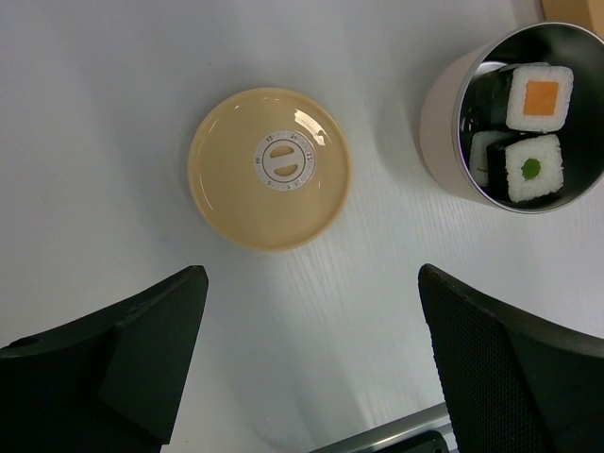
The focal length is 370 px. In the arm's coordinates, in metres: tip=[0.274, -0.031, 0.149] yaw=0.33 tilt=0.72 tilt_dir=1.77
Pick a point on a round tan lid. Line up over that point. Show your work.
Round tan lid: pixel (271, 169)
Spot straight below the gripper: (291, 226)
Offset right in the picture ≈ -0.014 m
Offset up in the picture ≈ 0.042 m
Picture right, in the arm's axes = (cos(yaw), sin(yaw)) = (cos(0.33), sin(0.33)) = (0.946, 0.324)
Picture up, in the arm's axes = (-sin(yaw), cos(yaw)) = (-0.324, 0.946)
Move = offset right · picture right + offset up · picture up = -0.014 · (0.946, 0.324) + 0.042 · (-0.324, 0.946) = (-0.027, 0.035) m
Target = tip + move = (0.274, -0.031) + (-0.027, 0.035) = (0.247, 0.004) m
Length of the move = √((-0.027)² + 0.035²) = 0.044 m
Lined up before the move (within 0.02 m)? 0.044 ≥ 0.02, so no
